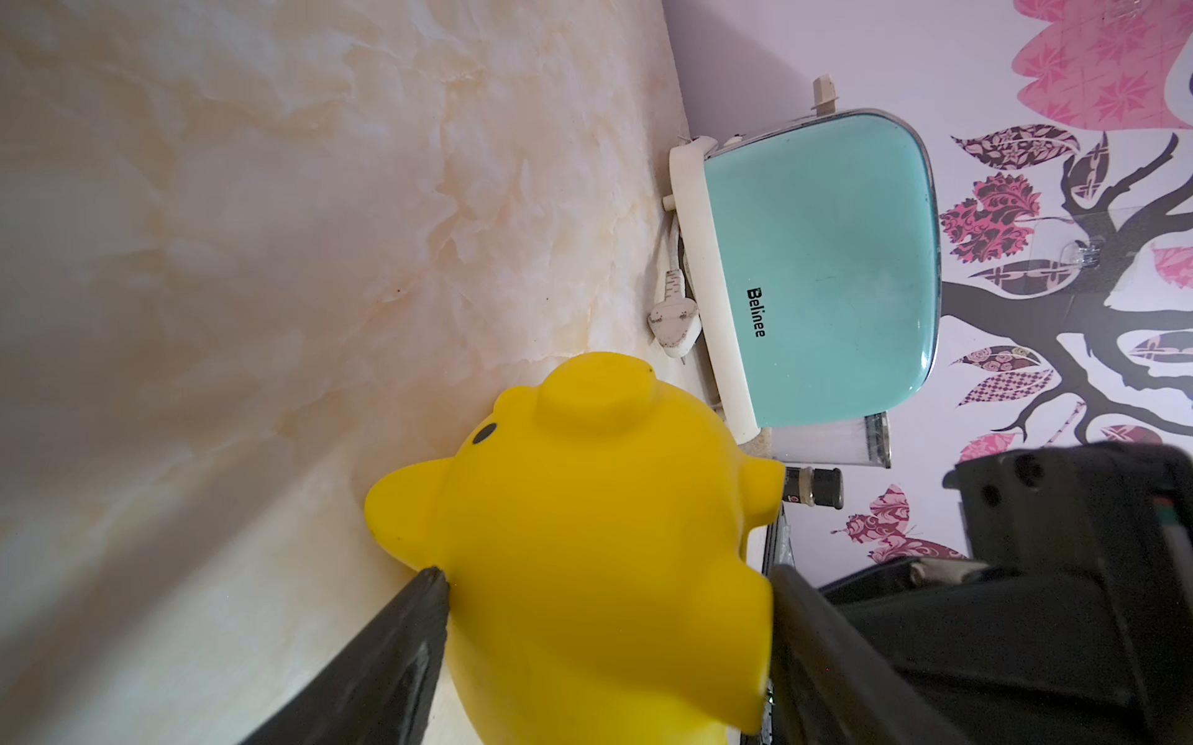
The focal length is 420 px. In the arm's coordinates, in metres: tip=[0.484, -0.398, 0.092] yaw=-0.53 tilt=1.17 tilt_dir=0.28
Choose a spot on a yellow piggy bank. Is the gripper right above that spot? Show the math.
Yellow piggy bank: at (580, 490)
Going straight down, the gripper lands at: (601, 592)
Offset right in the image ≈ -0.007 m
Offset up in the image ≈ 0.022 m
Image right, in the arm's axes = (cos(yaw), sin(yaw)) = (cos(-0.53), sin(-0.53)) = (0.863, -0.506)
Image up, in the arm's axes = (-sin(yaw), cos(yaw)) = (0.506, 0.863)
Move = offset right × image right + offset up × image up = -0.007 × (0.863, -0.506) + 0.022 × (0.506, 0.863) = (0.005, 0.023) m
Goal = tip + move = (0.484, -0.398) + (0.005, 0.023) = (0.489, -0.375) m
Length of the move = √(0.005² + 0.023²) = 0.024 m
Lined up (within 0.02 m)? 0.024 ≥ 0.02, so no
